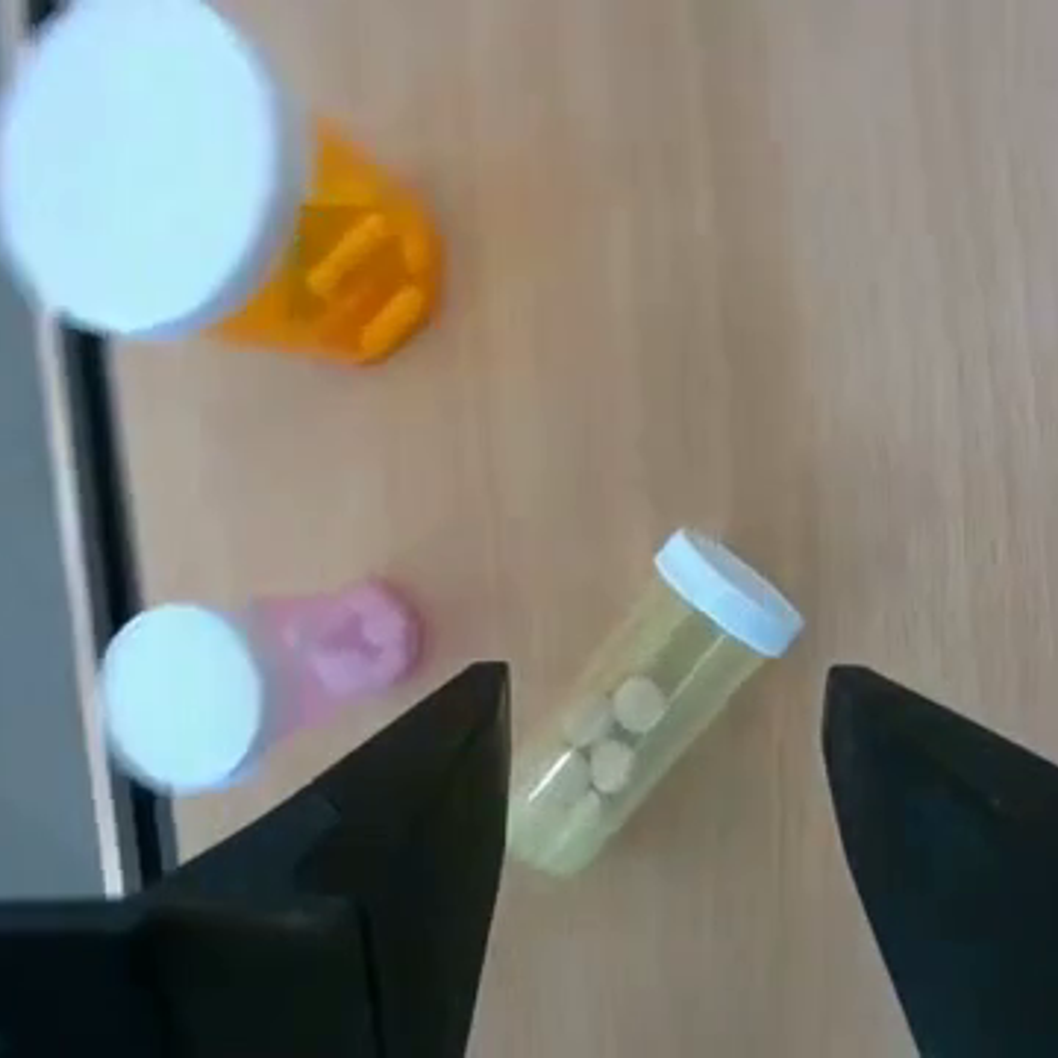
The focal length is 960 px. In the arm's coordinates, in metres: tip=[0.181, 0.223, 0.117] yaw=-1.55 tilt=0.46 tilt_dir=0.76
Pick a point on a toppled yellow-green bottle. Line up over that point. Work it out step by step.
Toppled yellow-green bottle: pixel (645, 703)
Where the gripper would land: (741, 651)
Error right in the image ~ -0.021 m
Error up in the image ~ -0.014 m
Image right, in the arm's axes = (cos(yaw), sin(yaw)) = (cos(-1.55), sin(-1.55)) = (0.021, -1.000)
Image up, in the arm's axes = (-sin(yaw), cos(yaw)) = (1.000, 0.021)
Move = error right * image right + error up * image up = -0.021 * (0.021, -1.000) + (-0.014) * (1.000, 0.021) = (-0.014, 0.021) m
Goal = tip + move = (0.181, 0.223) + (-0.014, 0.021) = (0.167, 0.244) m
Distance to move = sqrt((-0.014)**2 + 0.021**2) = 0.025 m
Lined up before moving (within 0.02 m)? 0.025 >= 0.02, so no
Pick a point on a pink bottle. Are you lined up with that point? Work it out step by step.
Pink bottle: pixel (251, 671)
Where the gripper would land: (741, 651)
Error right in the image ~ -0.059 m
Error up in the image ~ 0.000 m
Image right, in the arm's axes = (cos(yaw), sin(yaw)) = (cos(-1.55), sin(-1.55)) = (0.021, -1.000)
Image up, in the arm's axes = (-sin(yaw), cos(yaw)) = (1.000, 0.021)
Move = error right * image right + error up * image up = -0.059 * (0.021, -1.000) + 0.000 * (1.000, 0.021) = (-0.001, 0.059) m
Goal = tip + move = (0.181, 0.223) + (-0.001, 0.059) = (0.180, 0.282) m
Distance to move = sqrt((-0.001)**2 + 0.059**2) = 0.059 m
Lined up (within 0.02 m)? 0.059 >= 0.02, so no
